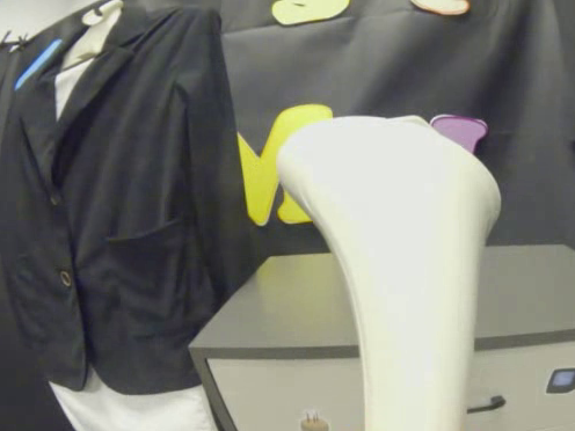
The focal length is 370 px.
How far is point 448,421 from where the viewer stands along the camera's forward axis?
88 mm

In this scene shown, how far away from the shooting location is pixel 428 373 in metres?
0.10

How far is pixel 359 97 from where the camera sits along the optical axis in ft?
2.10

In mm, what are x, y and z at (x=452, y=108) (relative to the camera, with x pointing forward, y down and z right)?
(612, -237, 277)

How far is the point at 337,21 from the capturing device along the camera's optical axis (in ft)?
2.06

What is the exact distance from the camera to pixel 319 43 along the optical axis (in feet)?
2.12

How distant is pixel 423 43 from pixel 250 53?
1.050 ft

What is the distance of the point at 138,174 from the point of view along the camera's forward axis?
34.9 centimetres

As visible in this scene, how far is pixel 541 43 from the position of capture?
1.829 ft

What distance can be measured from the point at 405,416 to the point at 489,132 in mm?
662

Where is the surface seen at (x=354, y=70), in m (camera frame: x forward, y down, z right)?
(0.638, -0.312, 0.096)

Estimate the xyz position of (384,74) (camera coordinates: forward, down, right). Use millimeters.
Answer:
(623, -300, 149)

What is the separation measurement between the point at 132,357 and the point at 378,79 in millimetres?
617

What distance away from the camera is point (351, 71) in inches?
25.17

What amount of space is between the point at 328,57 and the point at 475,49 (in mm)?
272

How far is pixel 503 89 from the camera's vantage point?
590mm

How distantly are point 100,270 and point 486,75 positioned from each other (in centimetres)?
68.9

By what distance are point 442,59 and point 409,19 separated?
120 millimetres
